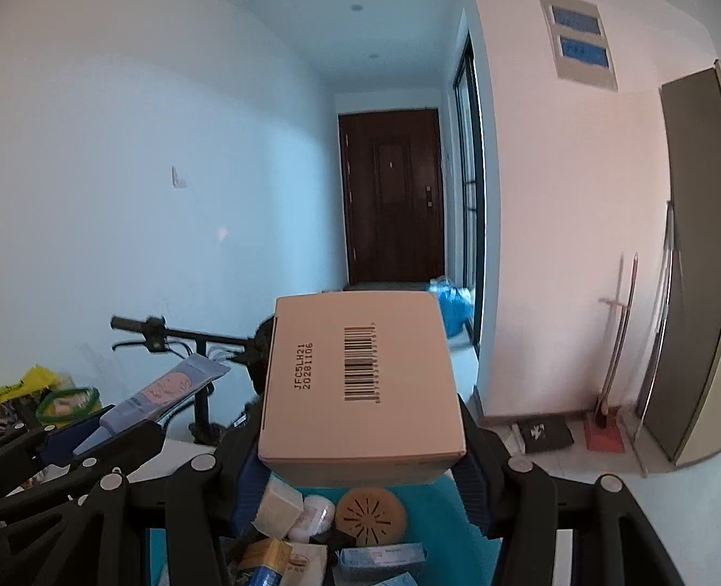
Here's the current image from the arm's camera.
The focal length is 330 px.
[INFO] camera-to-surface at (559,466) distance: 1.10 m
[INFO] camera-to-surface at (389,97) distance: 3.46 m
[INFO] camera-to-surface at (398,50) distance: 2.34 m
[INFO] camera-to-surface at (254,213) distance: 1.82 m
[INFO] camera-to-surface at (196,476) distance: 0.06 m
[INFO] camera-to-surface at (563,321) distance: 1.28 m
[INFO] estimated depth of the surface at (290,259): 2.36 m
